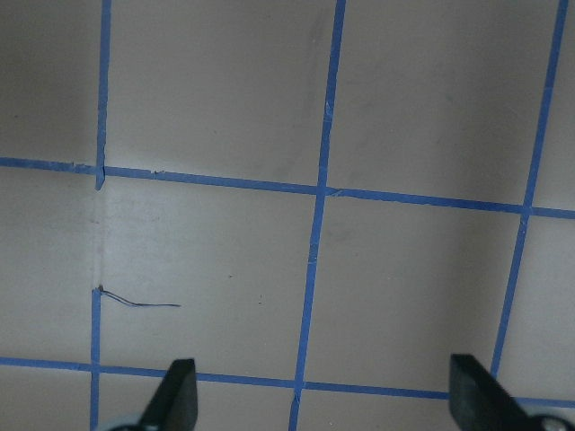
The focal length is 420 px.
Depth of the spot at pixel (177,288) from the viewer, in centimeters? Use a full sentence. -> The depth of the spot at pixel (177,288) is 48.3 centimeters.
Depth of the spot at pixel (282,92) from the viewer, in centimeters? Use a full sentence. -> The depth of the spot at pixel (282,92) is 44.8 centimeters.
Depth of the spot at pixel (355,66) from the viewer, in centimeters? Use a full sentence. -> The depth of the spot at pixel (355,66) is 44.5 centimeters.
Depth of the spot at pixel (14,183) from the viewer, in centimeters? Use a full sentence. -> The depth of the spot at pixel (14,183) is 45.7 centimeters.
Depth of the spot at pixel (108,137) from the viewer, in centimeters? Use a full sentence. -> The depth of the spot at pixel (108,137) is 45.1 centimeters.
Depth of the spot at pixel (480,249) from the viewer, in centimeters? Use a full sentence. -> The depth of the spot at pixel (480,249) is 48.4 centimeters.
